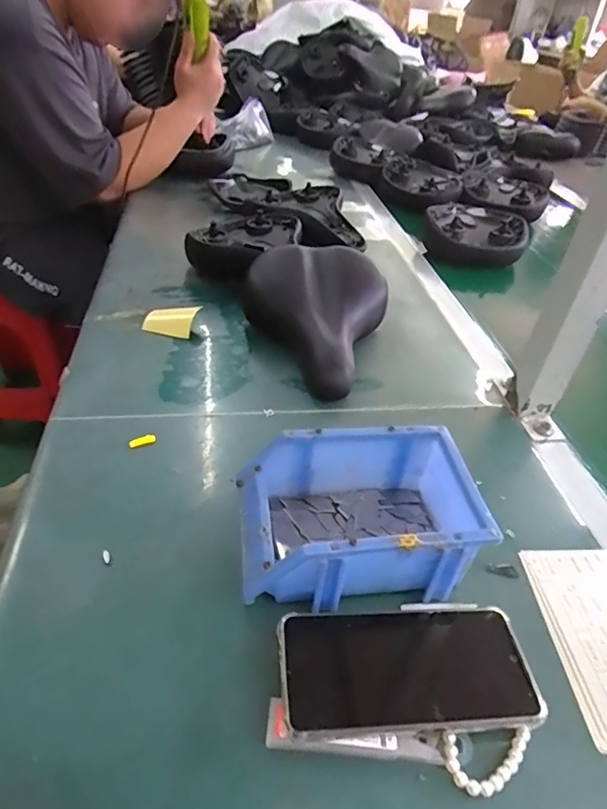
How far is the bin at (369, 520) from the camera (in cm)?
40.7
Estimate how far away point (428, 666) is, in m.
0.336
